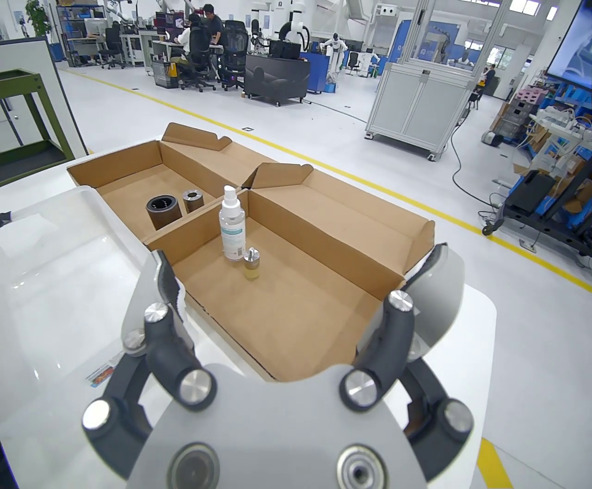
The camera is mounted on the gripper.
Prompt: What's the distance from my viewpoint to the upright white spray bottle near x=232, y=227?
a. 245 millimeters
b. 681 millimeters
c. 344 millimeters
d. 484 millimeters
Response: c. 344 millimeters

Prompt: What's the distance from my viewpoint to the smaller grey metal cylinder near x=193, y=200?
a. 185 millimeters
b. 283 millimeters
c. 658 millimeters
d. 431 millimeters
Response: d. 431 millimeters

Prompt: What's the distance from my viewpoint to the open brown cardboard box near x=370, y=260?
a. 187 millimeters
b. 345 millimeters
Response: b. 345 millimeters

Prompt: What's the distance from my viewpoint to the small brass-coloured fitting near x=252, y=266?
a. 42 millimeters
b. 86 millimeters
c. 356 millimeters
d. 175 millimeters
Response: c. 356 millimeters

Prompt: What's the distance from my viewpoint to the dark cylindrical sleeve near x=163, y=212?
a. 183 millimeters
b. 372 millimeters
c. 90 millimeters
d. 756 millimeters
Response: b. 372 millimeters

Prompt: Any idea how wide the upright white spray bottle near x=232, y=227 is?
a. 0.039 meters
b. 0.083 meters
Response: a. 0.039 meters

